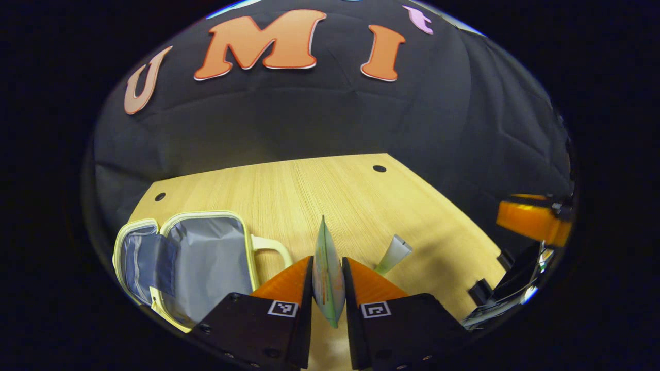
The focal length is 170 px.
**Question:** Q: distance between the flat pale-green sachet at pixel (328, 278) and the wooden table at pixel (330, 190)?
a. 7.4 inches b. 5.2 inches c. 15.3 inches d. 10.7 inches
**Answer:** c.

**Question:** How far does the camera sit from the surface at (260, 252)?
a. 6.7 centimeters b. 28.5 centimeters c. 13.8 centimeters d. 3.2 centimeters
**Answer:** b.

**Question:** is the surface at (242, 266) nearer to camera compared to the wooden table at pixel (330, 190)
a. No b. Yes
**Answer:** b.

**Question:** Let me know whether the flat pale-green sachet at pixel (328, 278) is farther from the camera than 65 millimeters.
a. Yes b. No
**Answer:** a.

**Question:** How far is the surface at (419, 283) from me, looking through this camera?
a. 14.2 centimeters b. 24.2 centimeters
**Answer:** b.

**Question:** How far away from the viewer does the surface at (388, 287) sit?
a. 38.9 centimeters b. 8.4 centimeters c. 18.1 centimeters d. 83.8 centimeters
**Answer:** b.

